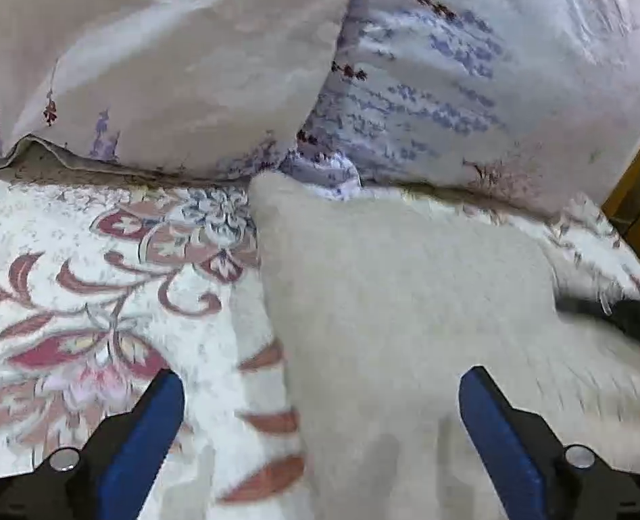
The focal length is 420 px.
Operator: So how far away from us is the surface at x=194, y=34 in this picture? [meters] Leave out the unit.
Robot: 0.186
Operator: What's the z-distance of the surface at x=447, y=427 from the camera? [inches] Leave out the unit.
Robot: 5.2
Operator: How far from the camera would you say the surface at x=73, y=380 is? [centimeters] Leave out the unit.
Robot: 13.8
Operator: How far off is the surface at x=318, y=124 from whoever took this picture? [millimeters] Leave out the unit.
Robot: 299
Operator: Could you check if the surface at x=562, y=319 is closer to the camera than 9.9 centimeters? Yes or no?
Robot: no
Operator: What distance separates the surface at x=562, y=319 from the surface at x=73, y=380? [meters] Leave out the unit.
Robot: 0.245
